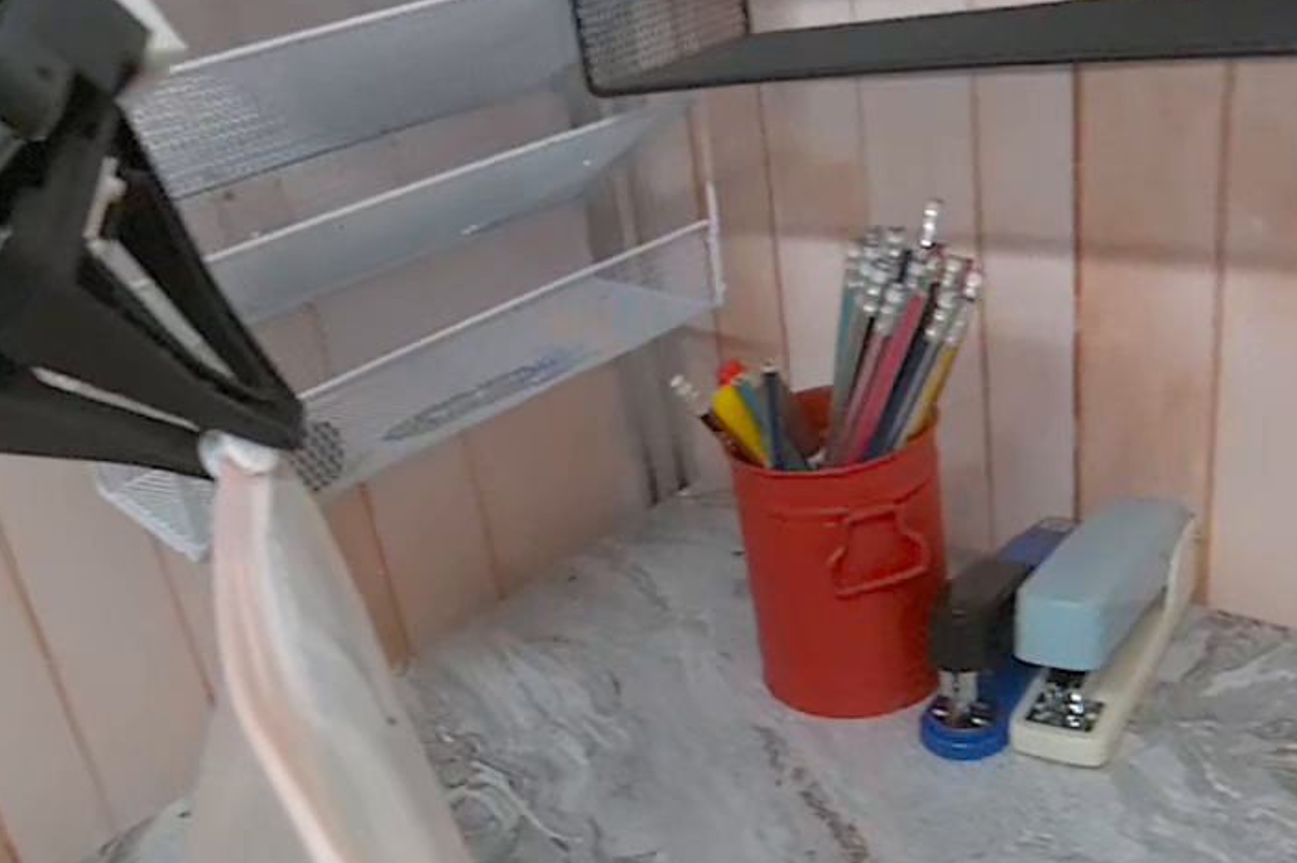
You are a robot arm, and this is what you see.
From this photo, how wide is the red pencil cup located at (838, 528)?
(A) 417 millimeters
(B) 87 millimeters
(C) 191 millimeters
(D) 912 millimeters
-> B
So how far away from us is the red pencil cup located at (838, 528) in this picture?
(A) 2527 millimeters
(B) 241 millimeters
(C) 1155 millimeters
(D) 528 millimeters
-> D
